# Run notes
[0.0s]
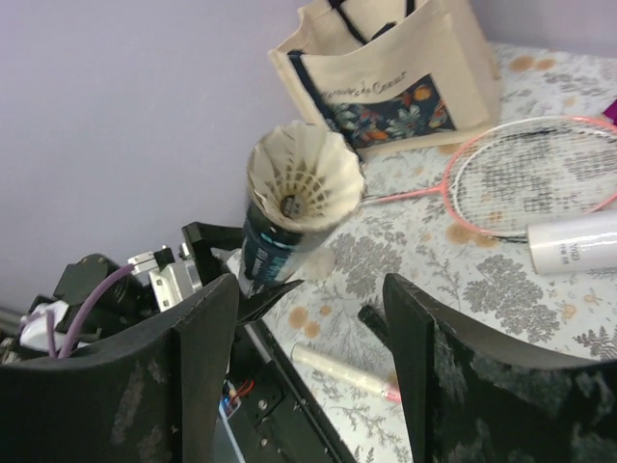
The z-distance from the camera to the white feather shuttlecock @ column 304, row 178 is 9.4in.
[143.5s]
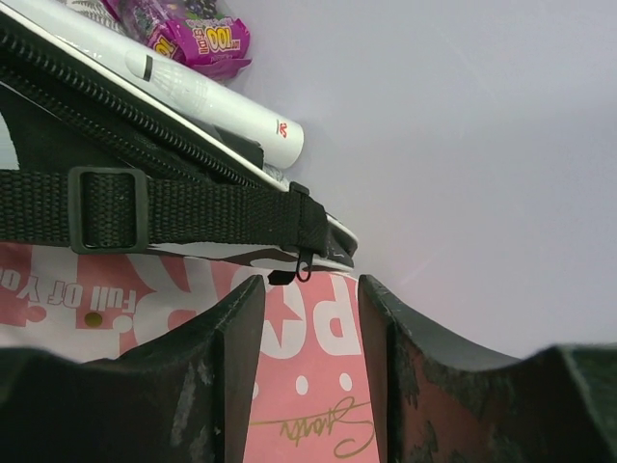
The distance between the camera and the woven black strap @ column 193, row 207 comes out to 4.5in.
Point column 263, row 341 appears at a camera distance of 13.8in.
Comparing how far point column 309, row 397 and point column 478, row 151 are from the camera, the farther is point column 478, row 151.
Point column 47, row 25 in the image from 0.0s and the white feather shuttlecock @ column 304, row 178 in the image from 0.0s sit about 21.8in from each other.
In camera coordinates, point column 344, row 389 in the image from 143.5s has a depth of 15.7in.
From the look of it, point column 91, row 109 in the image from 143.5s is 4.6in from the camera.
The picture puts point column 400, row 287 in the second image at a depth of 21.6in.
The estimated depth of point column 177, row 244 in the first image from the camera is 32.4in.
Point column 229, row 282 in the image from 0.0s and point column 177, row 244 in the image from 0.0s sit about 28.8in from each other.
